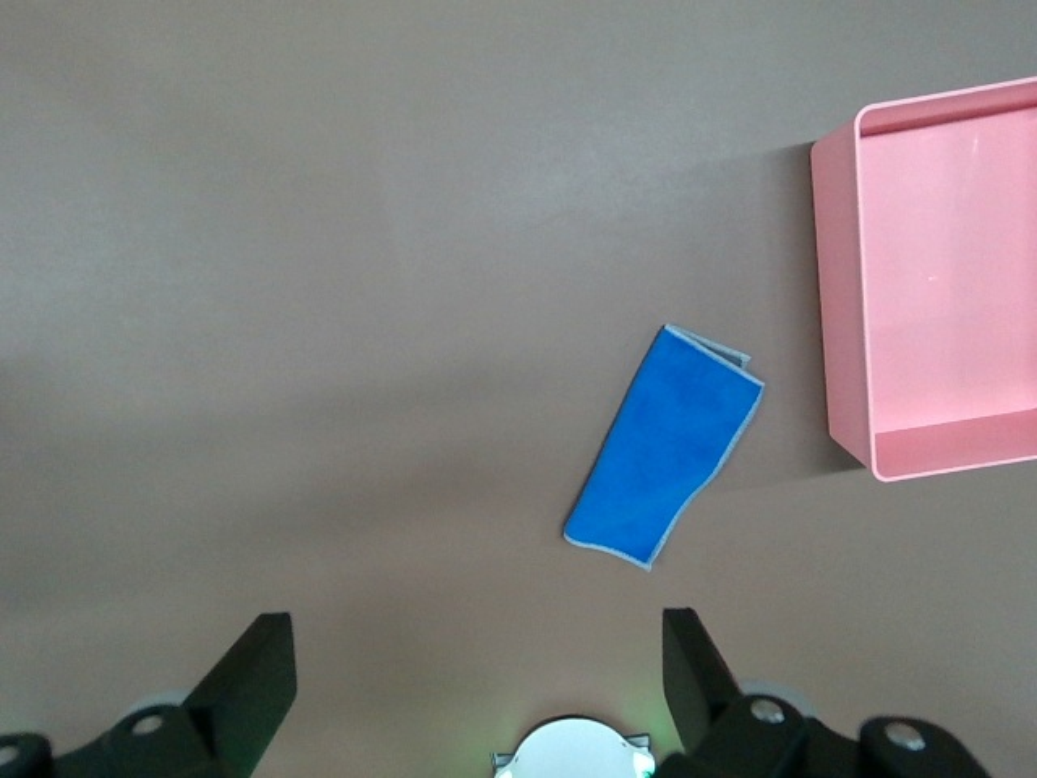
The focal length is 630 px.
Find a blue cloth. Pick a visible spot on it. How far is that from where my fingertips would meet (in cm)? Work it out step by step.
Where the fingertips would meet: at (481, 619), depth ~ 16.4 cm
Blue cloth: at (692, 397), depth ~ 63.8 cm
Ahead = object depth - fingertip depth = 63.8 - 16.4 = 47.4 cm
Right of the fingertips ~ 18.4 cm
Down from the fingertips ~ -5.3 cm
Total distance = sqrt(ahead**2 + right**2 + down**2) = sqrt(47.4**2 + 18.4**2 + (-5.3)**2) = 51.1 cm
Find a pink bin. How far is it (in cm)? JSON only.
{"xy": [927, 179], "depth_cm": 59.8}
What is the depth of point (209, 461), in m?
0.664
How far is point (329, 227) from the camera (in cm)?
61.3
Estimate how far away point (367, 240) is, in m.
0.616
